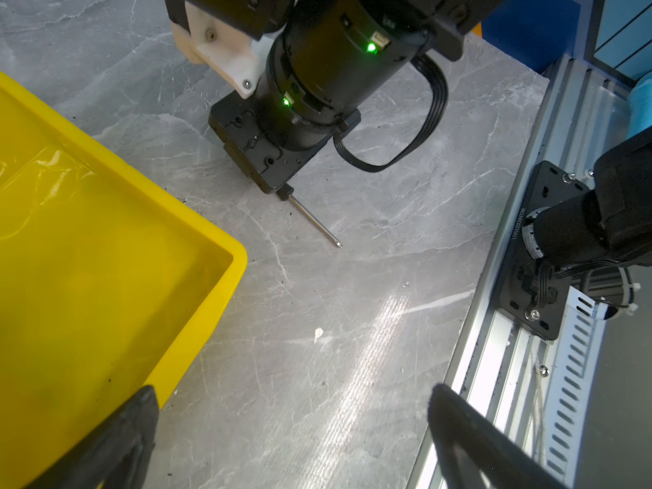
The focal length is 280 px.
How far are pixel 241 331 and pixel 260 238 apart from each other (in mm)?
82

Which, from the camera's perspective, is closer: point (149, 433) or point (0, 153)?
point (149, 433)

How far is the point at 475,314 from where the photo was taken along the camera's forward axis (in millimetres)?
299

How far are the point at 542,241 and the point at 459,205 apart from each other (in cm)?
8.3

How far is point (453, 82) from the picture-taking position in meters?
0.389

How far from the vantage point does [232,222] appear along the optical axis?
0.265 m

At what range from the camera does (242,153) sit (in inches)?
7.35

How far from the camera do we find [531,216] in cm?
33.0

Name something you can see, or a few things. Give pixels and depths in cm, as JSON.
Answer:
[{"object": "thin silver shaft", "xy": [314, 221], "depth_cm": 28.4}]

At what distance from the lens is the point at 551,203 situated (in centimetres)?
35.2

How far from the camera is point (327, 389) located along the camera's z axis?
0.245 metres

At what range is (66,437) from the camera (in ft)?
0.607

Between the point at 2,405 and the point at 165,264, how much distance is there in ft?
0.447

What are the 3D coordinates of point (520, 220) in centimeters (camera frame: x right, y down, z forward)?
(21.7, -2.5, 33.9)

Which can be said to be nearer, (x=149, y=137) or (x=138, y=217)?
(x=138, y=217)

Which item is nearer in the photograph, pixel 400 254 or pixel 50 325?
pixel 50 325

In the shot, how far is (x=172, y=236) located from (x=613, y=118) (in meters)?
0.591

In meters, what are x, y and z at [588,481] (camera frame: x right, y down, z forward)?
(0.231, 0.196, 0.276)
